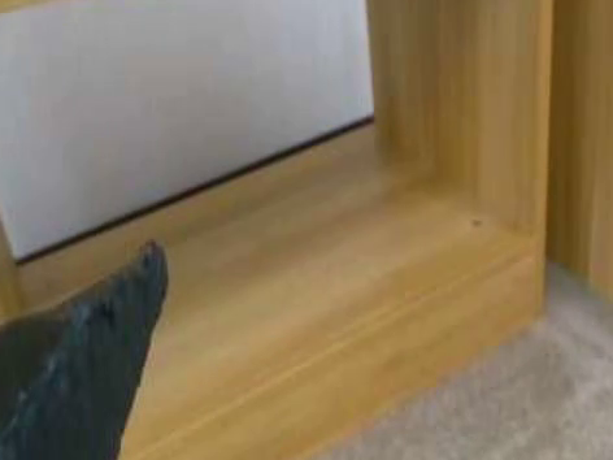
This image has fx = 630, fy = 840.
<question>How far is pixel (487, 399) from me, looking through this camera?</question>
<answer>680 millimetres</answer>
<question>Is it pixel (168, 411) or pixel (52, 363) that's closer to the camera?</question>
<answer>pixel (52, 363)</answer>
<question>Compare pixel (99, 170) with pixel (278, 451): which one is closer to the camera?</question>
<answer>pixel (278, 451)</answer>
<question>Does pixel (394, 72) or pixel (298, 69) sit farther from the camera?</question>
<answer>pixel (298, 69)</answer>
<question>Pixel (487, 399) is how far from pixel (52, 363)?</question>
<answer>651 millimetres</answer>
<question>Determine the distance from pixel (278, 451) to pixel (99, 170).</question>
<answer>518 millimetres</answer>
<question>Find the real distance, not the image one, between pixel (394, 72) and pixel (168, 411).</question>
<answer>506 millimetres</answer>
